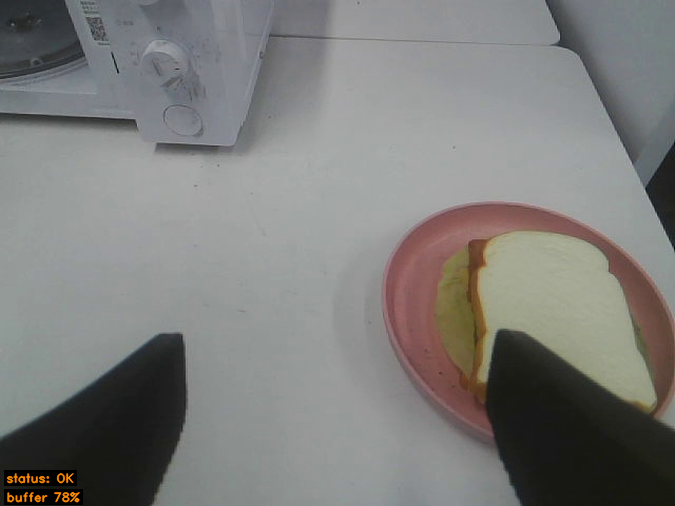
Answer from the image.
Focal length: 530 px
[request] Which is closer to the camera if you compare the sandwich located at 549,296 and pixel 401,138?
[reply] the sandwich located at 549,296
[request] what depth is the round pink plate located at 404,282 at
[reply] 16.2 in
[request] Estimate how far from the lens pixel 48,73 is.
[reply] 20.8 in
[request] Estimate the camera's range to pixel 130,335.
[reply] 15.5 in
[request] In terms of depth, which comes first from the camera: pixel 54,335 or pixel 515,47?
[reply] pixel 54,335
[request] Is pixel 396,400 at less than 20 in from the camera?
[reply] yes
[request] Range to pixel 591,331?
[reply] 13.3 in
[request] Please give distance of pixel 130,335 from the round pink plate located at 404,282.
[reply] 8.3 in
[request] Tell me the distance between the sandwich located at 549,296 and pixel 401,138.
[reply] 10.1 in
